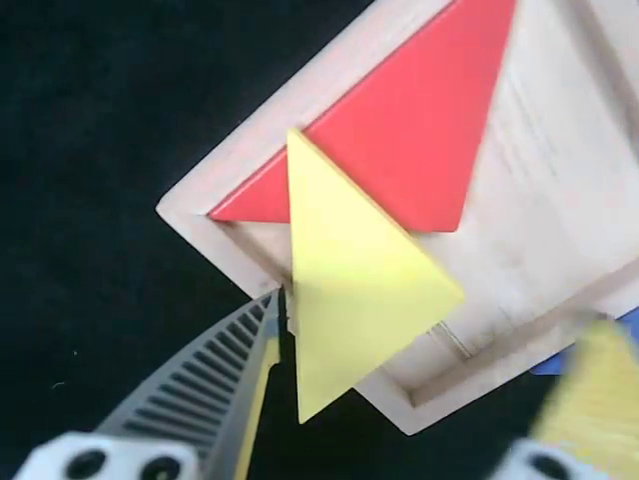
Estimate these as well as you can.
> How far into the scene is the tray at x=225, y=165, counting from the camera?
Roughly 4.8 inches from the viewpoint.
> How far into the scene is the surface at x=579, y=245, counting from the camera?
Roughly 5.6 inches from the viewpoint.
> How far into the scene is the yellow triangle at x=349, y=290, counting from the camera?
Roughly 5.0 inches from the viewpoint.
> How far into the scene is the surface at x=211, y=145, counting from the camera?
Roughly 4.8 inches from the viewpoint.
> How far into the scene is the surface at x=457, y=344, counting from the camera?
Roughly 6.1 inches from the viewpoint.
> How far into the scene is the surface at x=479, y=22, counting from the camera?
Roughly 4.3 inches from the viewpoint.
